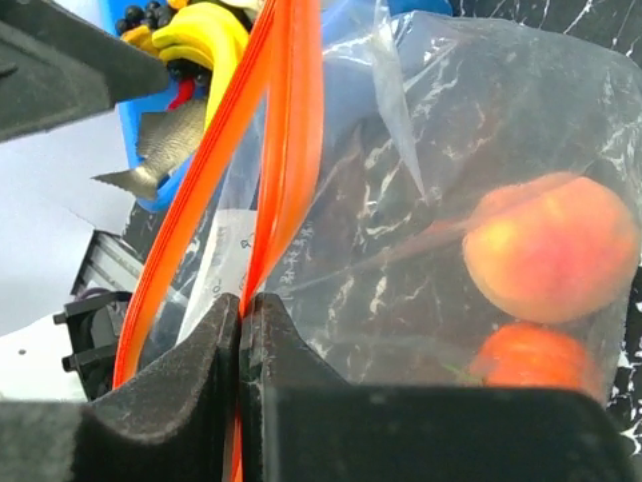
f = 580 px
Looking at point column 631, row 447 and point column 573, row 246, the one further back is point column 573, row 246.
Measured from the camera, point column 187, row 42 is five hundred thirty-five millimetres away.
From the lens, point column 578, row 4 is about four hundred six millimetres away.
As for point column 304, row 351 and point column 79, row 309, the farther away is point column 79, row 309.
